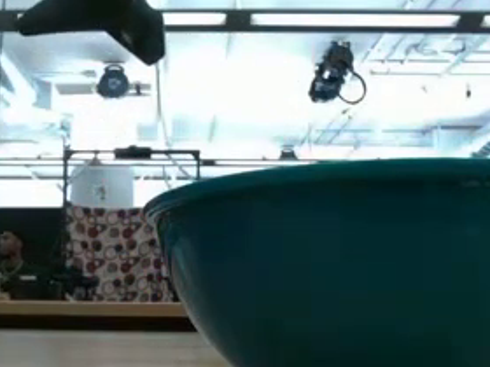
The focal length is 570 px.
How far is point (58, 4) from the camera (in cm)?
35.6
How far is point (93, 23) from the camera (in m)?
0.360
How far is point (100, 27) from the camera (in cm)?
36.5
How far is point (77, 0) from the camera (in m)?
0.360
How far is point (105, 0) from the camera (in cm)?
36.2
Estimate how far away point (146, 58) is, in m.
0.410
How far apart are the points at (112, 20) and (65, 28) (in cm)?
3.1
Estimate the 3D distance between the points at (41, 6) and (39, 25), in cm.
1.7
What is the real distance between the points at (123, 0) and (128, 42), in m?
0.063
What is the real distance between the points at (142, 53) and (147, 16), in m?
0.025
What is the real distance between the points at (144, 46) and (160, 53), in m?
0.017
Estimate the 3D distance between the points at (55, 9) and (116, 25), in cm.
4.0
